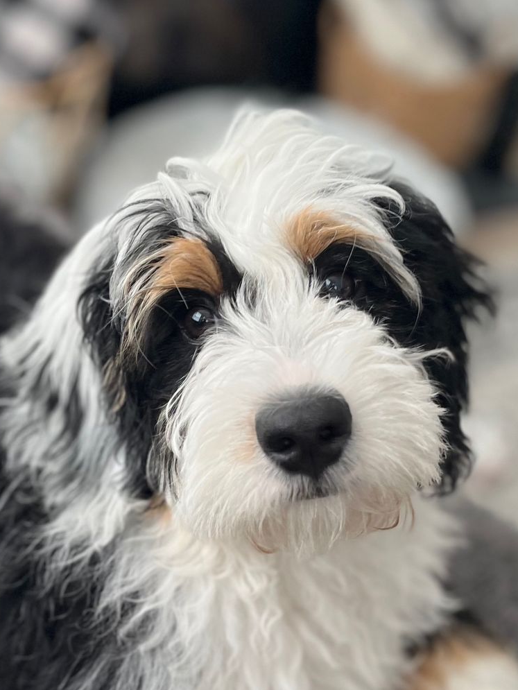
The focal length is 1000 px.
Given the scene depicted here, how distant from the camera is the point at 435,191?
3074 millimetres

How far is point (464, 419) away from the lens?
1.06 metres

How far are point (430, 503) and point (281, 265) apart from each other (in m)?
0.35

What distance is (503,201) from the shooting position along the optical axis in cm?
394

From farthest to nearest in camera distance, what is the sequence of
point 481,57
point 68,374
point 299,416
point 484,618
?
1. point 481,57
2. point 484,618
3. point 68,374
4. point 299,416

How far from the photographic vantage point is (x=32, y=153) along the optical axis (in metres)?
2.69

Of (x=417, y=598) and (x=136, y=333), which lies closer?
(x=136, y=333)

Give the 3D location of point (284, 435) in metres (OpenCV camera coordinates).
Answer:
(0.02, 0.07, 0.81)

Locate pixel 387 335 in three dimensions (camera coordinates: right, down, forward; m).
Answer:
(0.12, -0.01, 0.93)

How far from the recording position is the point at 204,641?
94cm

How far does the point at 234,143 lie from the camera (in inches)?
37.0

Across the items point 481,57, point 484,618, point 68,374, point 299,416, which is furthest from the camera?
point 481,57

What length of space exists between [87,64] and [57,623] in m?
2.14

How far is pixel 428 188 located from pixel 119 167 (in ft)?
3.07

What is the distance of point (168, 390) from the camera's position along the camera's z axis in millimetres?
893

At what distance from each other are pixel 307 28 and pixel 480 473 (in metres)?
2.39

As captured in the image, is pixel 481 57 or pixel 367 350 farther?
pixel 481 57

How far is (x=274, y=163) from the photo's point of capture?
35.3 inches

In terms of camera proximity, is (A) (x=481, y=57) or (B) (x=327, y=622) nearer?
(B) (x=327, y=622)

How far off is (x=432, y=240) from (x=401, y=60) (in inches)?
116

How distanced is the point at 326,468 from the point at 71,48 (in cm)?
238

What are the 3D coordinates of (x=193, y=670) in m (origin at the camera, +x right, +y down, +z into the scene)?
(-0.06, 0.31, 0.94)

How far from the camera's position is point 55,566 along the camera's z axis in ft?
3.17
